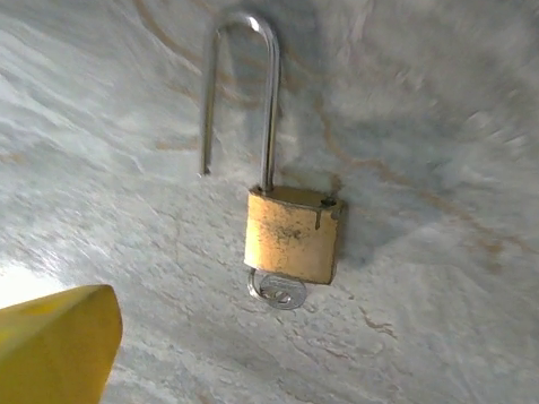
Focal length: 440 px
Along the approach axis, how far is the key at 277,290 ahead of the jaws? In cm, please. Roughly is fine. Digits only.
5
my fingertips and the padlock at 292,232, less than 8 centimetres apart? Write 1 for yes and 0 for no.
1
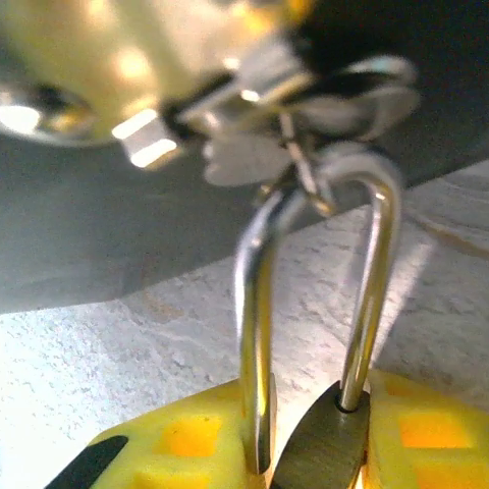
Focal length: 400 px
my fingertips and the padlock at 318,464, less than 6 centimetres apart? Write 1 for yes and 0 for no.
1
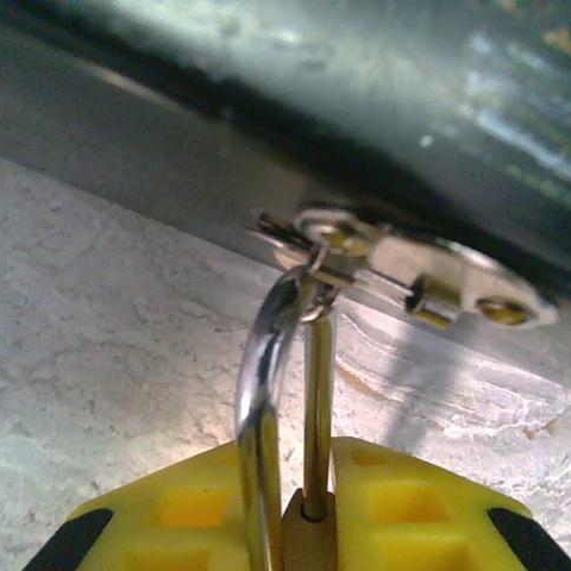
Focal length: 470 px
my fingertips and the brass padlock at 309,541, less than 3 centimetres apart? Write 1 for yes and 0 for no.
1
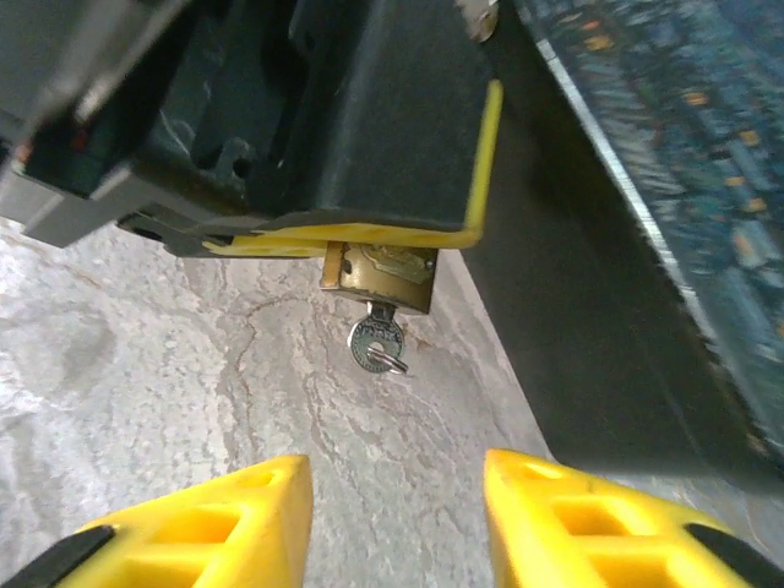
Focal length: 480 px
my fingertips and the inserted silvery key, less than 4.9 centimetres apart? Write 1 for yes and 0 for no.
1
